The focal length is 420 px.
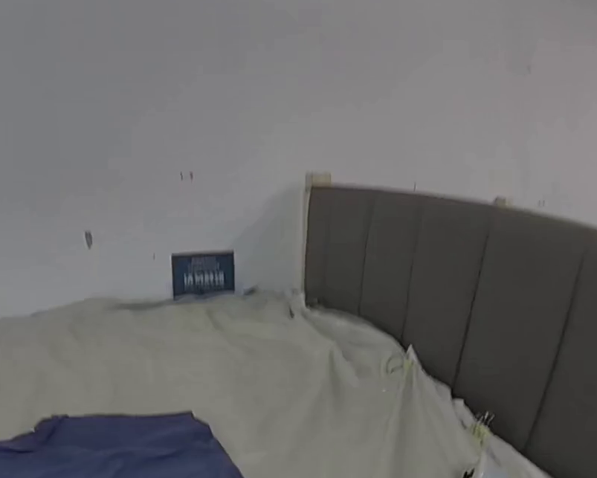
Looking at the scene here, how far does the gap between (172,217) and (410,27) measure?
102.0 cm

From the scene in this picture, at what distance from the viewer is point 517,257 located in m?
0.515

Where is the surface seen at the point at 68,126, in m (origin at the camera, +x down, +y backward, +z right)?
(-0.323, -0.976, -0.561)

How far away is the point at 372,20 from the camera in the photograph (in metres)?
1.293

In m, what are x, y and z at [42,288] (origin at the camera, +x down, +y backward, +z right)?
(0.109, -0.982, -0.678)

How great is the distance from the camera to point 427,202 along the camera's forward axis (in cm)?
70.7

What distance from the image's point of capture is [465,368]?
581mm

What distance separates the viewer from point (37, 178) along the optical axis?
37.62 inches

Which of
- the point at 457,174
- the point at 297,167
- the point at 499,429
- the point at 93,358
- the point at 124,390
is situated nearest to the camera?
the point at 499,429

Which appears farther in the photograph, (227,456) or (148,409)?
(148,409)

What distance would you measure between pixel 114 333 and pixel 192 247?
40.5 centimetres

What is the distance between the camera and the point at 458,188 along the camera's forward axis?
1.502m

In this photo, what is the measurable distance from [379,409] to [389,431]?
58 millimetres

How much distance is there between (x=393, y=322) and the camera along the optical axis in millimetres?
763

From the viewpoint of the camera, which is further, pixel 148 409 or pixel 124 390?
pixel 124 390

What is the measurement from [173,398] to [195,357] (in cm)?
14.7

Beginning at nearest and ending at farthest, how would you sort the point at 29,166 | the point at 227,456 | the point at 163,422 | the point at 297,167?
the point at 227,456 < the point at 163,422 < the point at 29,166 < the point at 297,167

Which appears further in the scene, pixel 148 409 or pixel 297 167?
pixel 297 167

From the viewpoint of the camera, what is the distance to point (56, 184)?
3.209 feet

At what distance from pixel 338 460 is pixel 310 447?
1.54 inches

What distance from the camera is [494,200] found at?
158.5cm

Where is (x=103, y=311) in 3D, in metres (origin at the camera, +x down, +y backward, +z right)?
(0.165, -0.929, -0.465)

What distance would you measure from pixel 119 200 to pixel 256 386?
0.693m
